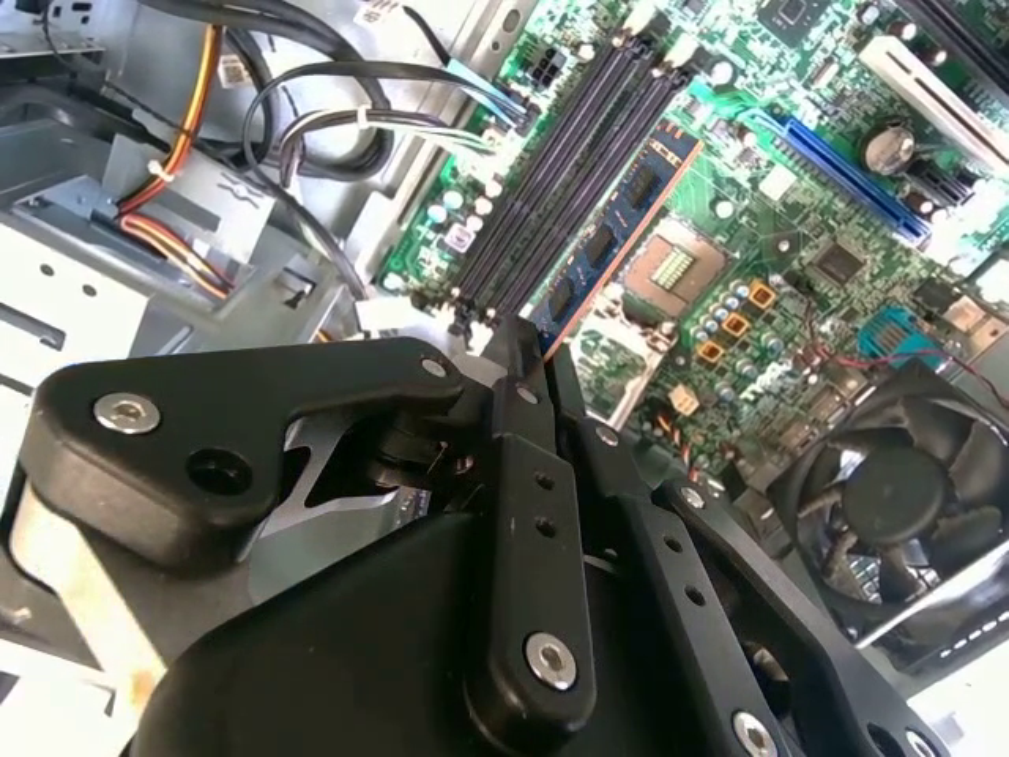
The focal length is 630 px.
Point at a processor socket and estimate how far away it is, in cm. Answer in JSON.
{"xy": [670, 261], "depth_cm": 30.0}
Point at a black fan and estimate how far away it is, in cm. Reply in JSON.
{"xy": [899, 505], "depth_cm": 24.6}
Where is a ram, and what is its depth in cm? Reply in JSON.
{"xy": [618, 213], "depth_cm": 15.7}
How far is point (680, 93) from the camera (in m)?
0.260
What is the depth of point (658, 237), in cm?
29.3
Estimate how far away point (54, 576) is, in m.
0.070
